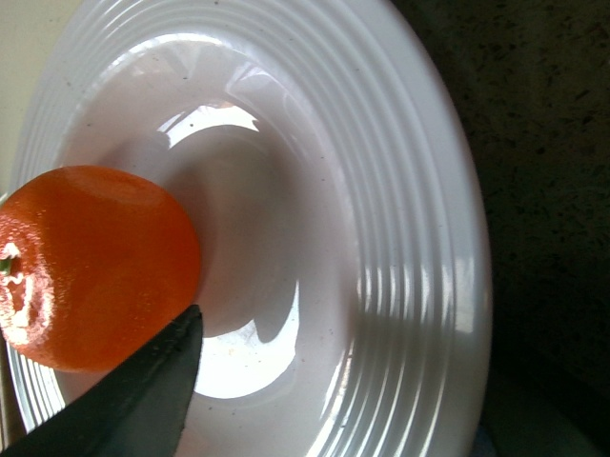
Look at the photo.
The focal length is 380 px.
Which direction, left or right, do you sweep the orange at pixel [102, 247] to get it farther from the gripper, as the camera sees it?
Left

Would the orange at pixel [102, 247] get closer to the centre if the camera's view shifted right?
No

